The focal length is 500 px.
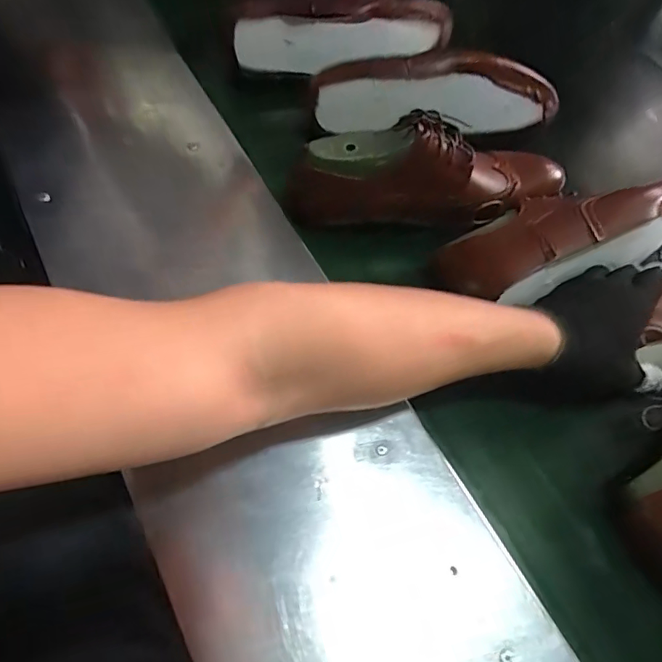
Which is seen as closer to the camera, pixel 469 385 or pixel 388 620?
pixel 388 620

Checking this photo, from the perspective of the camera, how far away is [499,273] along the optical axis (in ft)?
1.37

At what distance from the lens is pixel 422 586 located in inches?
13.78

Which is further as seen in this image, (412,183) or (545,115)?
(545,115)

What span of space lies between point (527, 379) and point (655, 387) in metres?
0.11

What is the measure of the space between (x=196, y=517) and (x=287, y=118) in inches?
19.85

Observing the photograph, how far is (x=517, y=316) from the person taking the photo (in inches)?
13.66

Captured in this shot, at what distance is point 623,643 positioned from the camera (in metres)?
0.39

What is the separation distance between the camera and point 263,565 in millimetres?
350

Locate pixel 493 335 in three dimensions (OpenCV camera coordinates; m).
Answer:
(0.106, 0.003, 0.326)

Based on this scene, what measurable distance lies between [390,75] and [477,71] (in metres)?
0.09

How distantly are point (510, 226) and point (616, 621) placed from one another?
33.8 cm

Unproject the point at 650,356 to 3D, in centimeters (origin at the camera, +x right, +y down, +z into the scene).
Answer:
(27.1, 2.1, 42.5)

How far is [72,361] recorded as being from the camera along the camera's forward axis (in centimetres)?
20.9

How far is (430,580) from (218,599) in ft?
0.48

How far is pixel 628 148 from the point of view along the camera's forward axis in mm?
1107

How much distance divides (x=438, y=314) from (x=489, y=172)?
25.8 cm

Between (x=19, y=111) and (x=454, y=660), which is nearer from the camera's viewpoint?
(x=454, y=660)

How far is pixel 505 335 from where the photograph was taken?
1.074ft

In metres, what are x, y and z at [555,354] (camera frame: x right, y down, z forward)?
(0.159, 0.017, 0.356)

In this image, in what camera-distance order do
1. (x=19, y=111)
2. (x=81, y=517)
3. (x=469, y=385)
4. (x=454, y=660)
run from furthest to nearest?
(x=19, y=111)
(x=469, y=385)
(x=81, y=517)
(x=454, y=660)

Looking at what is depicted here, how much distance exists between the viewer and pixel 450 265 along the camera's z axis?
441 millimetres

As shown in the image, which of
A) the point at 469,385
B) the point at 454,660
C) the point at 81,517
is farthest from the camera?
the point at 469,385
